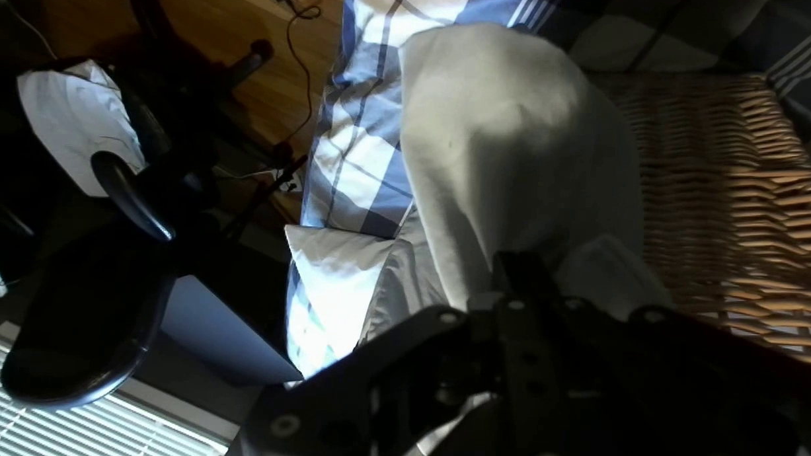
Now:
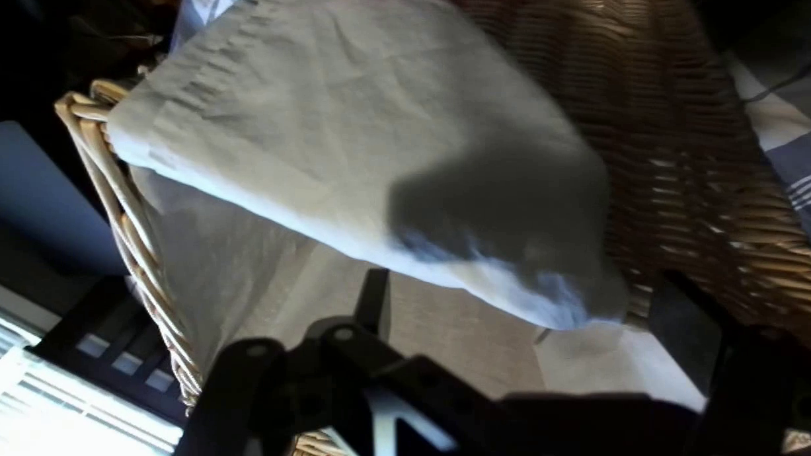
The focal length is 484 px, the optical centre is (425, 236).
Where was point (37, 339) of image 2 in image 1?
[224, 448]
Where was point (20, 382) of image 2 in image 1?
out of view
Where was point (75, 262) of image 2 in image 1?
[243, 376]
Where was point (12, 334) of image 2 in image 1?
[205, 446]
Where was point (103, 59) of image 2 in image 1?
[238, 195]
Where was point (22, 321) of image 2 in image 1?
[211, 434]
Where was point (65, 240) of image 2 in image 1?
[235, 359]
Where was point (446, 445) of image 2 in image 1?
on the gripper
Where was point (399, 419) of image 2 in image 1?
on the gripper
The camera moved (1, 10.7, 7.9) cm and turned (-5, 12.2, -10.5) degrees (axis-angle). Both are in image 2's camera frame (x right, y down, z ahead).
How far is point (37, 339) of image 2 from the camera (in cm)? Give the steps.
Match in image 1: (224, 448)
Lens distortion: small
With the camera's turn undone = (224, 448) rotated by (5, -12.2, 10.5) degrees = (62, 370)
Disparity in y = 370 − 339 = 31 px
Pixels from centre = 370 − 236 = 134 px
Depth = (focal length × move down − pixels from centre × move ahead) ÷ disparity = (484 × 10.7 − 134 × 7.9) ÷ 31 = (5178.8 − 1058.6) ÷ 31 = 4120.2 ÷ 31 = 132.9 cm
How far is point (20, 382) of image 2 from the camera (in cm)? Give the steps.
Match in image 1: out of view, so can't triangulate
Depth ≈ 127.3 cm
